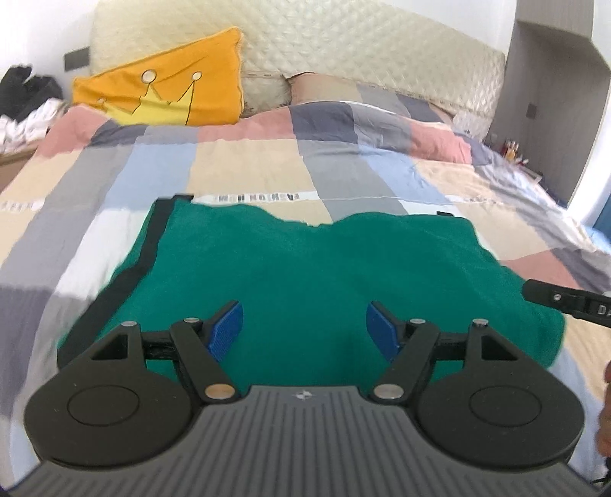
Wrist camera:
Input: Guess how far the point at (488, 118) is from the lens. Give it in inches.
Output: About 44.2 in.
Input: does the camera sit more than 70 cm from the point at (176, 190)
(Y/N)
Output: N
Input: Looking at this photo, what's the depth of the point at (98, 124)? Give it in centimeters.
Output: Roughly 60.2 cm.
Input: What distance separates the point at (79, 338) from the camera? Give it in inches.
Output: Looks like 7.0 in.
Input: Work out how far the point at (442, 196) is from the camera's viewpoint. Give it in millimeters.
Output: Maybe 626 mm.
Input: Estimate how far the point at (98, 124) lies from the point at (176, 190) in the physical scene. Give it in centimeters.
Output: Estimated: 43.2 cm.
